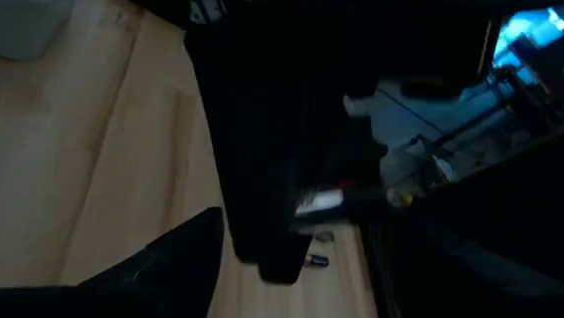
### Please tell me the depth of pixel (174, 176) as seen from the camera.
A) 352 mm
B) 230 mm
A

### Please tell me the depth of pixel (249, 276) as seen from the camera.
A) 761 mm
B) 347 mm
B

### Please tell me the depth of pixel (400, 176) as seen from the camera.
A) 1675 mm
B) 1049 mm
C) 2672 mm
D) 4263 mm
C

### Please tell me the depth of pixel (332, 268) as seen from the camera.
A) 107 mm
B) 878 mm
C) 435 mm
D) 216 mm
C

### Please tell me the depth of pixel (182, 220) as seen from the camera.
A) 331 mm
B) 210 mm
C) 134 mm
A

### Please tell me the depth of pixel (555, 73) as seen from the camera.
A) 11579 mm
B) 2472 mm
C) 5350 mm
D) 25061 mm
B

### What's the depth of pixel (79, 111) in this frame?
A) 157 mm
B) 320 mm
B

